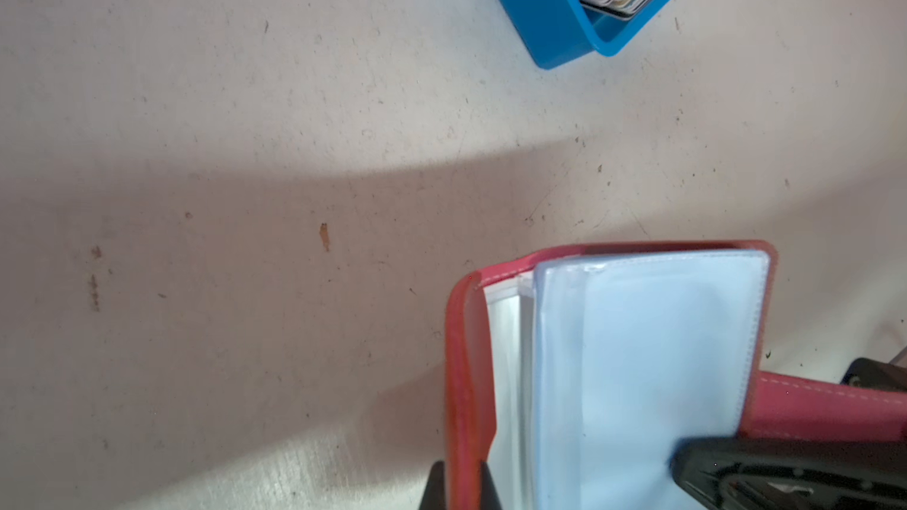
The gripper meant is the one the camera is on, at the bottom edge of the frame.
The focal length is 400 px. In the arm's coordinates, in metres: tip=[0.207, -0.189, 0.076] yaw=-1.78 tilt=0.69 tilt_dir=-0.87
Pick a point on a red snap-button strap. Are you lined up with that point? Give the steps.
Red snap-button strap: pixel (844, 407)
Going straight down, the gripper lands at: (373, 410)
Gap right in the picture: about 0.124 m
Gap up in the picture: about 0.009 m
Picture right, in the arm's axes = (cos(yaw), sin(yaw)) = (cos(-1.78), sin(-1.78)) = (-0.208, -0.978)
Picture up, in the arm's axes = (-sin(yaw), cos(yaw)) = (0.978, -0.208)
Move = gap right * picture right + gap up * picture up = 0.124 * (-0.208, -0.978) + 0.009 * (0.978, -0.208) = (-0.017, -0.123) m
New position = tip + move = (0.207, -0.189) + (-0.017, -0.123) = (0.190, -0.312) m
Length of the move = sqrt((-0.017)^2 + (-0.123)^2) = 0.124 m
Lined up (within 0.02 m)? 0.124 >= 0.02, so no
